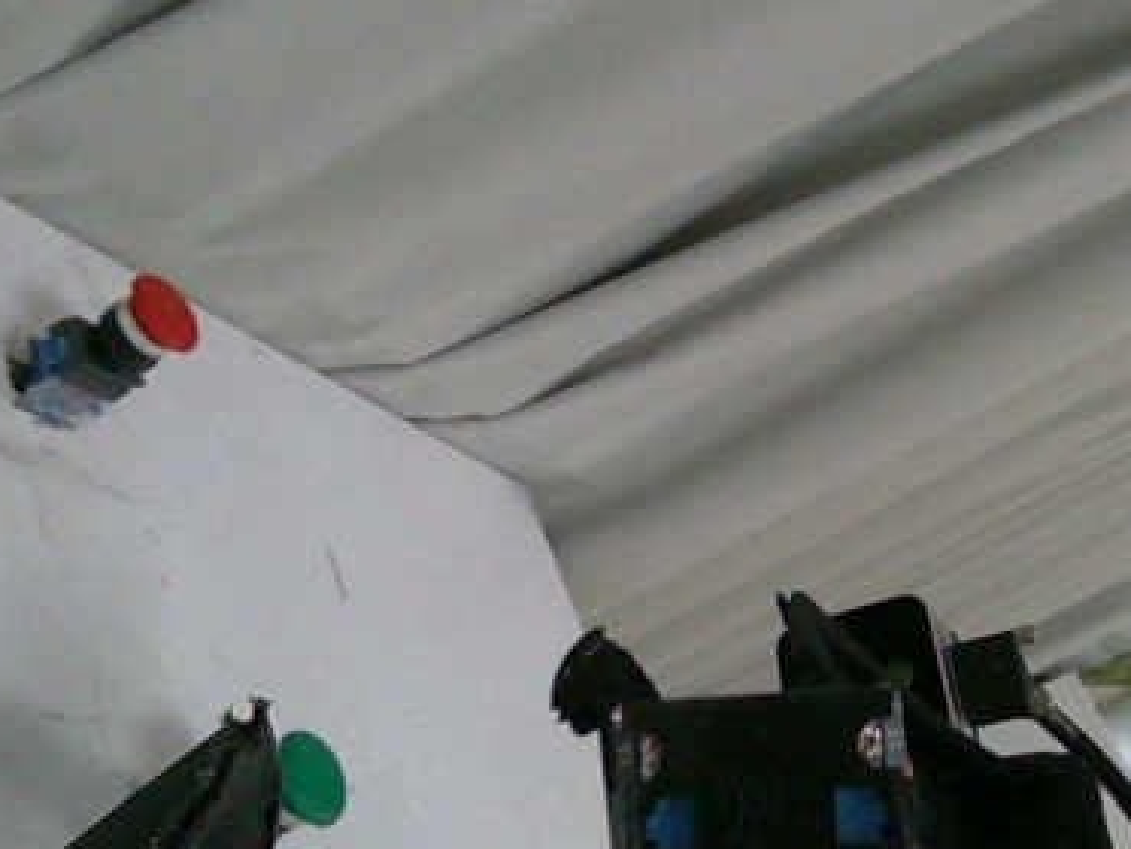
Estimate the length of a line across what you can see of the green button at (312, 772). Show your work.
Real size ≈ 3.3 cm
Edge pixels: (312, 735), (312, 823)
Apparent size = 823 - 735 = 88 px
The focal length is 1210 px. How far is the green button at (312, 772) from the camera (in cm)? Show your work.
Distance = focal length × real size / apparent size = 1210 × 3.3 / 88 = 45.4 cm
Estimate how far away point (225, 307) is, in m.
0.708
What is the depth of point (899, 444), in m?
1.087
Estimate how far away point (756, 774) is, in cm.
14.6
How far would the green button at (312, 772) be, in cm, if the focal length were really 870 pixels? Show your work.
Distance = focal length × real size / apparent size = 870 × 3.3 / 88 = 32.6 cm
